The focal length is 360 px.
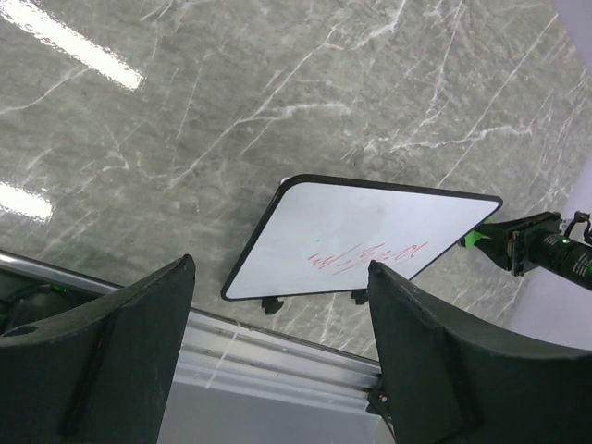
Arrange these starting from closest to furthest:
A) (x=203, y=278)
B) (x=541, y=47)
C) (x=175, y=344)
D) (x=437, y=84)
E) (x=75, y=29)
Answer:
1. (x=175, y=344)
2. (x=75, y=29)
3. (x=203, y=278)
4. (x=437, y=84)
5. (x=541, y=47)

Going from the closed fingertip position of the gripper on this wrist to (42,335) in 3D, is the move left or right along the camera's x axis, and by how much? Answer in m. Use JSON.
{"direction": "left", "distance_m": 0.044}

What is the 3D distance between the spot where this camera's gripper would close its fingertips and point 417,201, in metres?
0.256

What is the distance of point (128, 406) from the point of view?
93 mm

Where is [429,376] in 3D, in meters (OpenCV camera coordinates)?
(0.030, 0.034, 0.080)

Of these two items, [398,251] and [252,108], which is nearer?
[252,108]

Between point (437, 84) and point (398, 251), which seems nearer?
point (398, 251)

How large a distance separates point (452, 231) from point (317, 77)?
255 millimetres

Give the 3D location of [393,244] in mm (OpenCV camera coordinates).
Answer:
(119, 24, 434)

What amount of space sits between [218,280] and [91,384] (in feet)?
1.213

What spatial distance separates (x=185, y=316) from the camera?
0.136 meters

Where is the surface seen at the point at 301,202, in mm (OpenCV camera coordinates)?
(5, -19, 310)

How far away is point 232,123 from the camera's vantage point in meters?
0.407

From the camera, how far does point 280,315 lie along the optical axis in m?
0.498

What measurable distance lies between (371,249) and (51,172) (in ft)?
1.117

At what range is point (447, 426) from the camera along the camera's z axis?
0.074m

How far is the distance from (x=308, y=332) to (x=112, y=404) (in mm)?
461

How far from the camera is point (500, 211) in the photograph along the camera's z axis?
0.697 metres

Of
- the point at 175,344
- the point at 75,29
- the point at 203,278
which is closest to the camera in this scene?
the point at 175,344

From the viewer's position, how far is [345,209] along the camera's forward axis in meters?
0.340

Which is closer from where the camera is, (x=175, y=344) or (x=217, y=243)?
(x=175, y=344)

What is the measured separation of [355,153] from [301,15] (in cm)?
18.2

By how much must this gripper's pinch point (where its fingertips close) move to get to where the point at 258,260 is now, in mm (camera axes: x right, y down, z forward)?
(-31, 19, 223)

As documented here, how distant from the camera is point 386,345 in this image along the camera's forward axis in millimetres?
117

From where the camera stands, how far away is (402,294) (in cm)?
10.3

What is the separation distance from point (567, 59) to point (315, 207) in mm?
704

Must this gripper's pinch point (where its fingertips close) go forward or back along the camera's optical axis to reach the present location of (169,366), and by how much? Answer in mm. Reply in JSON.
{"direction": "back", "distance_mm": 27}
